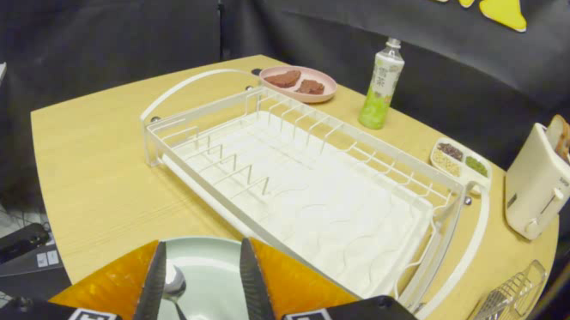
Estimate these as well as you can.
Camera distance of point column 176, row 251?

237 mm

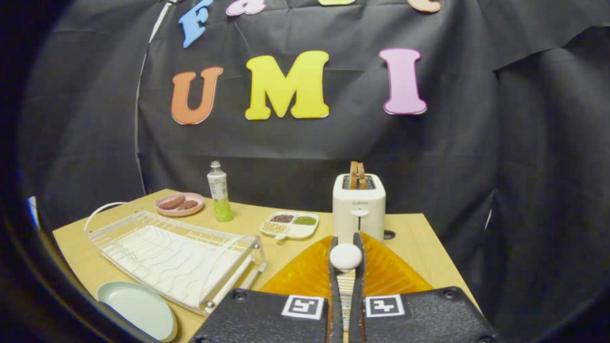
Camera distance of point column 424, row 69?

634 mm

